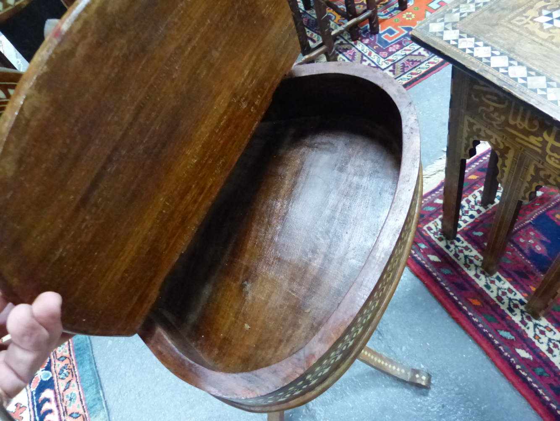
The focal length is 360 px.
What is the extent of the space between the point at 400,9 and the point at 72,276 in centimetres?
211

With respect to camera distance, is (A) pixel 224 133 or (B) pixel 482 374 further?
(B) pixel 482 374

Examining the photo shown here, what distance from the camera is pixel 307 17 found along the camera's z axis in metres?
2.17

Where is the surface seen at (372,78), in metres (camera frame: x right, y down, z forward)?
(0.15, -0.21, 0.59)

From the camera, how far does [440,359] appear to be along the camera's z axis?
1.04 meters

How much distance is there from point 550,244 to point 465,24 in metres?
0.80

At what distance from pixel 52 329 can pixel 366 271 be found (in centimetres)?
37

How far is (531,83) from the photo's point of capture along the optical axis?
0.62 m

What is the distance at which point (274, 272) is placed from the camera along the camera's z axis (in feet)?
2.18

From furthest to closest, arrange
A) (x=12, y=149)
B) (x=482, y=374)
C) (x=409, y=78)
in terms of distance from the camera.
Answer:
(x=409, y=78) > (x=482, y=374) > (x=12, y=149)

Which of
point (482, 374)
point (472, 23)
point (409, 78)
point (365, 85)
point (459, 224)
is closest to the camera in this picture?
point (365, 85)

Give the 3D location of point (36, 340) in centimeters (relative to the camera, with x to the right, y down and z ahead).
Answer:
(-27, 14, 40)

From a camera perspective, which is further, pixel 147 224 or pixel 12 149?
pixel 147 224

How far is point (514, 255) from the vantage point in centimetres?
116

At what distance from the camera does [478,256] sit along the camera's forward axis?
118 centimetres

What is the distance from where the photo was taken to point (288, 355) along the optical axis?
573mm

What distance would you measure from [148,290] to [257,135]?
17.3 inches

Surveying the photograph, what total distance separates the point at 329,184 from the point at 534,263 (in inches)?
33.0

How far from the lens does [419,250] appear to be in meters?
1.23

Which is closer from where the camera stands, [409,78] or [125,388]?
[125,388]

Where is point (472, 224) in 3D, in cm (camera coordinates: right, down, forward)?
(66, 5, 124)

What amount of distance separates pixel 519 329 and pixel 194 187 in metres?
1.01

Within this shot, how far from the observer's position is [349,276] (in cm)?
61
